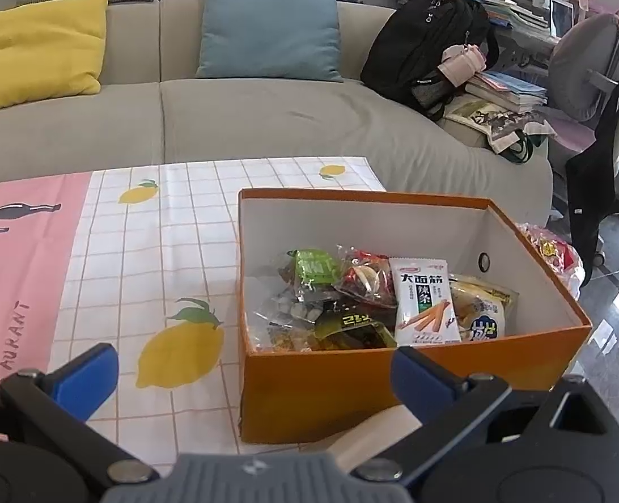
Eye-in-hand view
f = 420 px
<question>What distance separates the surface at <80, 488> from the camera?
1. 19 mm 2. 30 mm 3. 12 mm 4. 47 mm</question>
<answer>4</answer>
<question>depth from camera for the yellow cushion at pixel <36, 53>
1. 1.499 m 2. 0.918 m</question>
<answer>2</answer>
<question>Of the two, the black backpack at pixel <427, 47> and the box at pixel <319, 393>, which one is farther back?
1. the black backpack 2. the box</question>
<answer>1</answer>
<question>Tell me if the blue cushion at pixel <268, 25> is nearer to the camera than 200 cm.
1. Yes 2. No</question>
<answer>1</answer>
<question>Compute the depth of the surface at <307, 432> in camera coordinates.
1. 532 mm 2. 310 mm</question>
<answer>2</answer>
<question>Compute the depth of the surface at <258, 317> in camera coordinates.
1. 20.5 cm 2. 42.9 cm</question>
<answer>2</answer>
